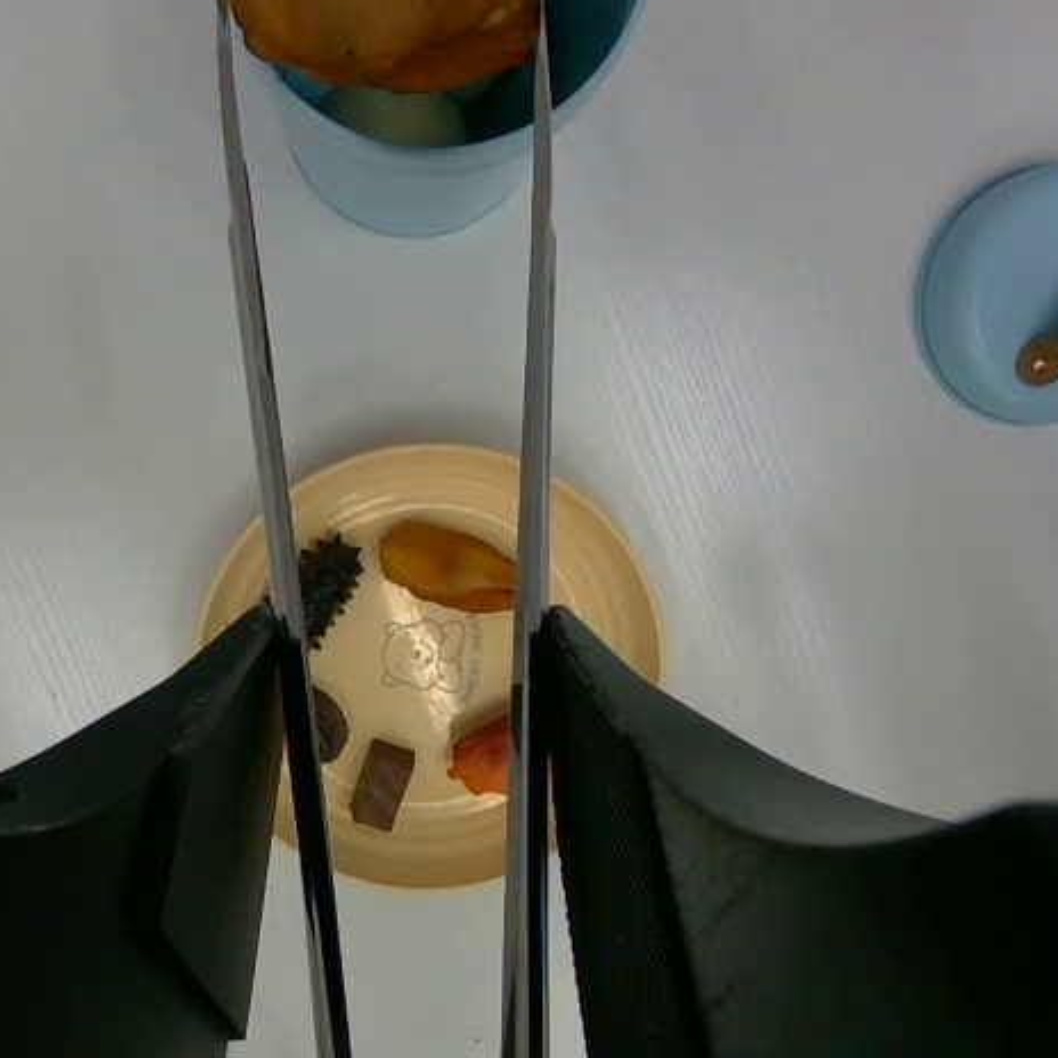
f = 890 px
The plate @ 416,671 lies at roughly 398 mm from the camera.
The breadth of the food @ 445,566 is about 32 mm.
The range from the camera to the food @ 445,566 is 375 mm.
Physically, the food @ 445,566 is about 60 mm in length.
